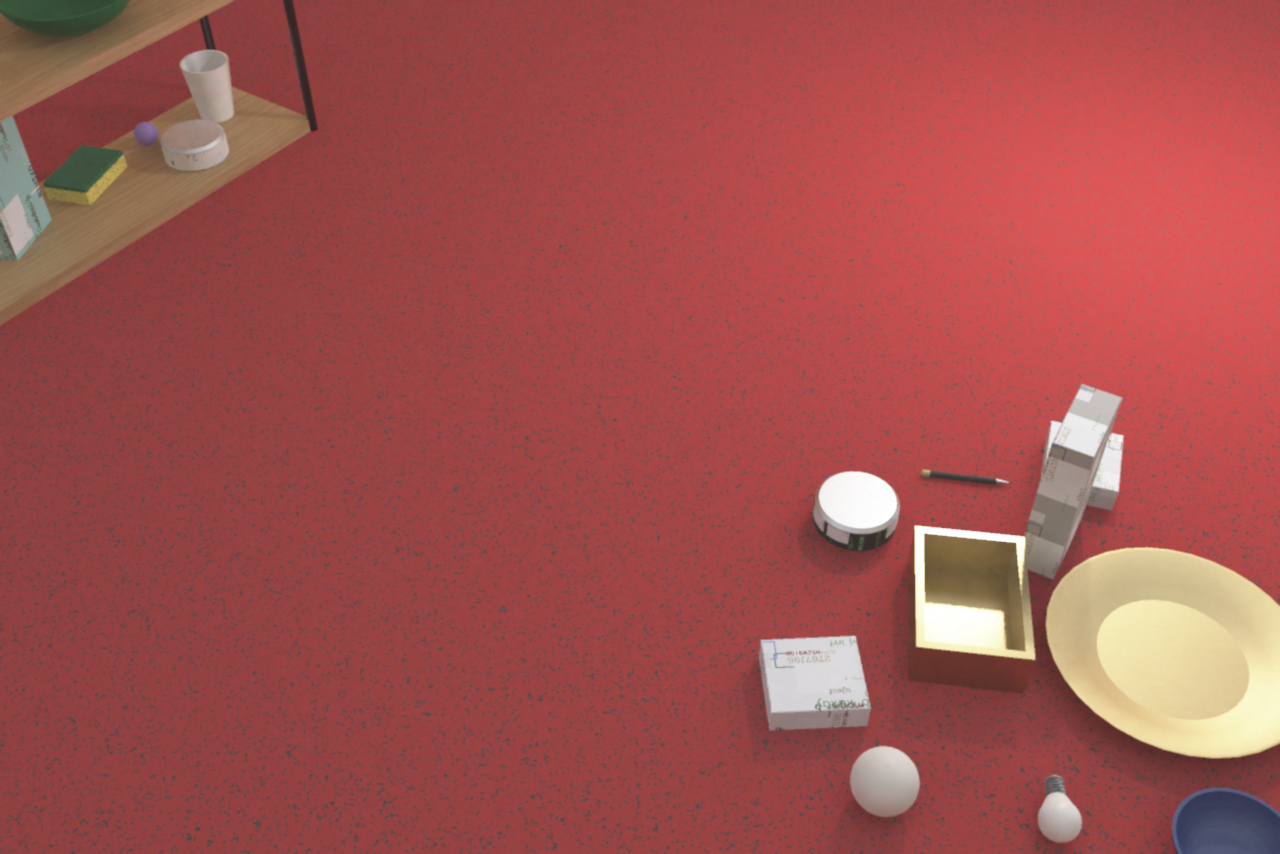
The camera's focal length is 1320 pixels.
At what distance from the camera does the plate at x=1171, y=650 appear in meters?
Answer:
I'd estimate 1.23m.
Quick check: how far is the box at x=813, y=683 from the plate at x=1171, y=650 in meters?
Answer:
Around 0.34m.
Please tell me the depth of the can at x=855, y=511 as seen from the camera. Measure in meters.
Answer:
Close to 1.31m.
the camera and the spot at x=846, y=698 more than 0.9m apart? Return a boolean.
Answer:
True
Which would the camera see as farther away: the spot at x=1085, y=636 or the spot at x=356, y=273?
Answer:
The farther one is the spot at x=356, y=273.
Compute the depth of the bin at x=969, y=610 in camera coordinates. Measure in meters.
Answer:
Around 1.26m.
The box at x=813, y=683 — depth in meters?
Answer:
Looks like 1.17m.
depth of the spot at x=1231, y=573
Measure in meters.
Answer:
The depth is 1.27m.
